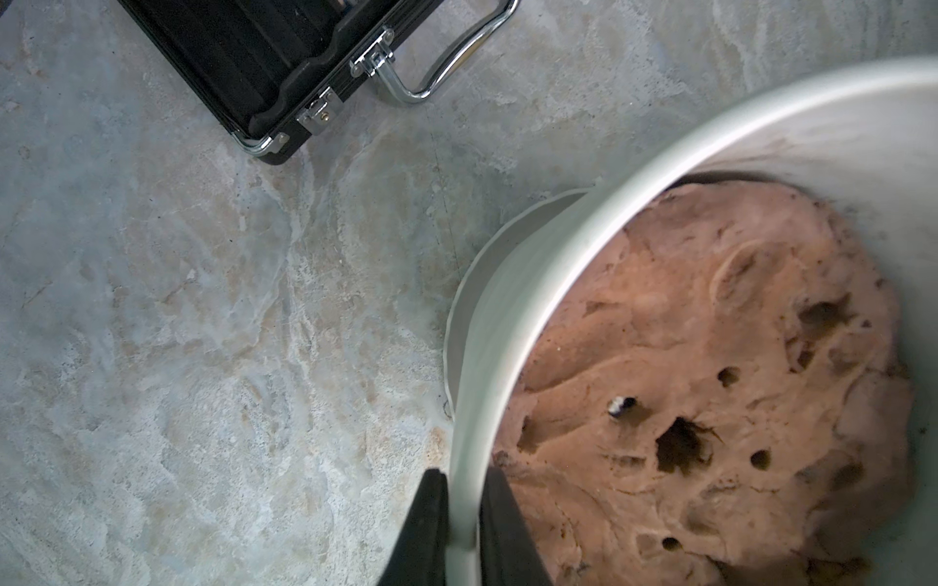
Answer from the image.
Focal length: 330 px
Based on this wrist cam shot, is the white saucer at (x=507, y=228) left of where the TCP is now?
No.
Forward gap along the gripper's axis between gripper tips and the white saucer at (x=507, y=228)?
Roughly 7 in.
